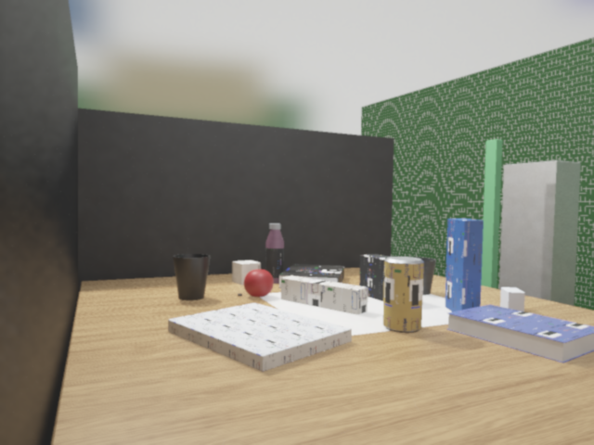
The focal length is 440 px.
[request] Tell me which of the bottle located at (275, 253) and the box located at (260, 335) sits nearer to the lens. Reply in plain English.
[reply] Of the two, the bottle located at (275, 253) and the box located at (260, 335), the one nearest the camera is the box.
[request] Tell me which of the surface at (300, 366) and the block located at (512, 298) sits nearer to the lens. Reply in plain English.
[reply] Of the two, the surface at (300, 366) and the block located at (512, 298), the one nearest the camera is the surface at (300, 366).
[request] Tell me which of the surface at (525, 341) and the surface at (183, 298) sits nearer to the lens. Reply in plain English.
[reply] Of the two, the surface at (525, 341) and the surface at (183, 298), the one nearest the camera is the surface at (525, 341).
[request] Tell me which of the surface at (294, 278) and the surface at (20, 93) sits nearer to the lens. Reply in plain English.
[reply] Of the two, the surface at (294, 278) and the surface at (20, 93), the one nearest the camera is the surface at (20, 93).
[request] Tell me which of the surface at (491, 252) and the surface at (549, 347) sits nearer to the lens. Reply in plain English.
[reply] Of the two, the surface at (491, 252) and the surface at (549, 347), the one nearest the camera is the surface at (549, 347).
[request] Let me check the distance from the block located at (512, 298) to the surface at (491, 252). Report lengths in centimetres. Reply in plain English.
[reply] The actual distance between the block located at (512, 298) and the surface at (491, 252) is close to 121.9 cm.
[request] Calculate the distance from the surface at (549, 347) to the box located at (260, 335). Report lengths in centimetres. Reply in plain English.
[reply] The distance from the surface at (549, 347) to the box located at (260, 335) is 41.4 cm.
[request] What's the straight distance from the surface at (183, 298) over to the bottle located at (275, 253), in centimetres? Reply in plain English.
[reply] The actual distance between the surface at (183, 298) and the bottle located at (275, 253) is close to 29.8 cm.
